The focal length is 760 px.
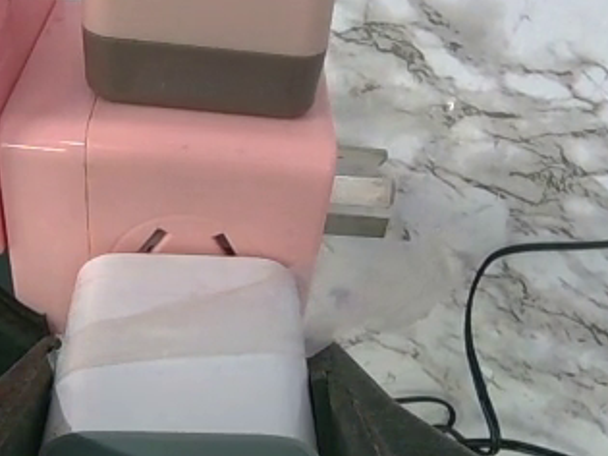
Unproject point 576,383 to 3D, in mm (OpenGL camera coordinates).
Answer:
(99, -57, -284)

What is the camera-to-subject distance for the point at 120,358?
0.375ft

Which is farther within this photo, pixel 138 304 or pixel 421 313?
pixel 421 313

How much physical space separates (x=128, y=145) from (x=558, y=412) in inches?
8.58

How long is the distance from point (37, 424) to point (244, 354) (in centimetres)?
3.3

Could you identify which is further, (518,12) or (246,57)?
(518,12)

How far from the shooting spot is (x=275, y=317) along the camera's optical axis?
0.414ft

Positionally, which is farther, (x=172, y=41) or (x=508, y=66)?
(x=508, y=66)

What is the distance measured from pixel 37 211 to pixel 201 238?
30 millimetres

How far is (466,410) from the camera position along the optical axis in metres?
0.296

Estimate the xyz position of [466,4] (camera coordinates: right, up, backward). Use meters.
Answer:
(0.062, 0.087, -0.305)

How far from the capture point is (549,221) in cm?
29.1

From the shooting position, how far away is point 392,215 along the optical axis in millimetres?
309

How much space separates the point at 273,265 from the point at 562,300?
18.1cm

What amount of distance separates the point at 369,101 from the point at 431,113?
2.6 cm

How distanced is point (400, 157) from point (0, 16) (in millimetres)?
209

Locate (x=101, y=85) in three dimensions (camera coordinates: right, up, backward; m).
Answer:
(-0.034, 0.024, -0.126)

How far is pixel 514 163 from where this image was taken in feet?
0.971

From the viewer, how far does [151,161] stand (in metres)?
0.126

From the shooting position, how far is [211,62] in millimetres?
125

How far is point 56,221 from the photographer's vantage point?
0.132m
